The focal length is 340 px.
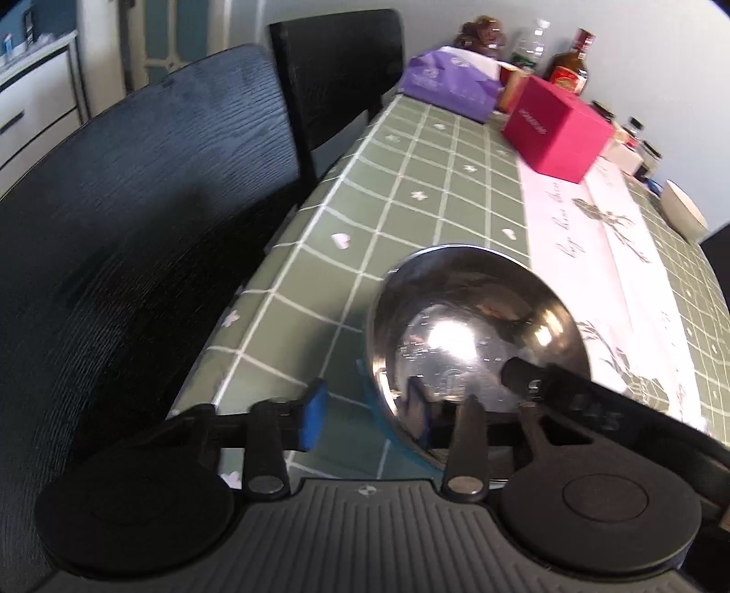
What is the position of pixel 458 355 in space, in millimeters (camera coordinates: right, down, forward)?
(51, 28, 182)

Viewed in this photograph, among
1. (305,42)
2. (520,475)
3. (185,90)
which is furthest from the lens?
(305,42)

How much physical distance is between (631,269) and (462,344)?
1.137 ft

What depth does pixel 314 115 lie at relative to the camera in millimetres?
331

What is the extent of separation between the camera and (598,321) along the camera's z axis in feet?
0.919

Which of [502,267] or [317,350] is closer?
[502,267]

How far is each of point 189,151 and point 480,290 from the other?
206mm

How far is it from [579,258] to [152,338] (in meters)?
0.410

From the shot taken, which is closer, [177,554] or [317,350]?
[177,554]

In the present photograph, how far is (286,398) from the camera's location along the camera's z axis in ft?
0.620

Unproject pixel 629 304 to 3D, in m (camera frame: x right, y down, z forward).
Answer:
(0.304, 0.000, 0.307)

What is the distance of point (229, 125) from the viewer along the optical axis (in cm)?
21.2

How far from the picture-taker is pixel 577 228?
0.364 meters

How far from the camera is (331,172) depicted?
31.2 cm

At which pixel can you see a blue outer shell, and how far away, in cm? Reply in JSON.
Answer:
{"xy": [465, 310], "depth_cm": 19.0}

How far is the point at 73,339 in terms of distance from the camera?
13.5cm

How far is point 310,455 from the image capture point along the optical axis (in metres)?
0.174

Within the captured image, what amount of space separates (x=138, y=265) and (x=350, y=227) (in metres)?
0.166
